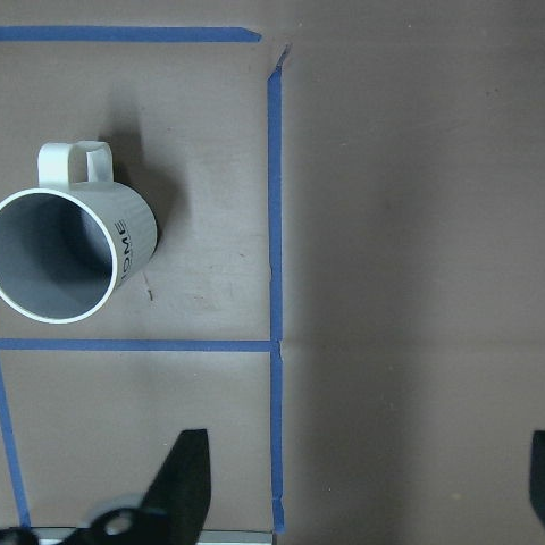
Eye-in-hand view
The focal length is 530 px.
how wide would u say the cup is
I need it in millimeters. Just the number. 108
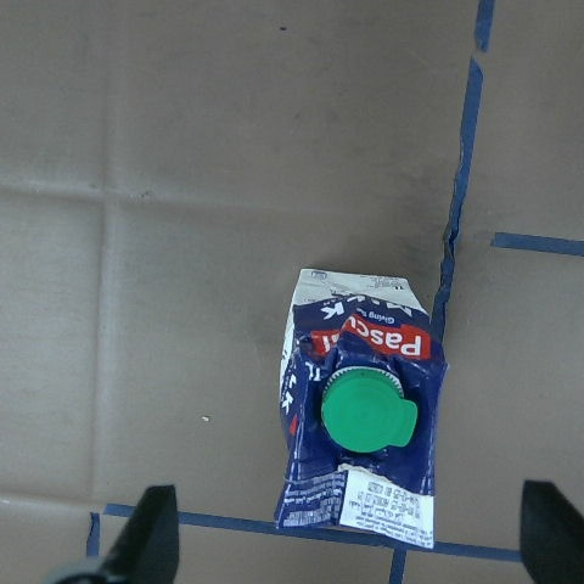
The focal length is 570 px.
how wide would u say the green cap is
I need it in millimeters. Just the number. 35
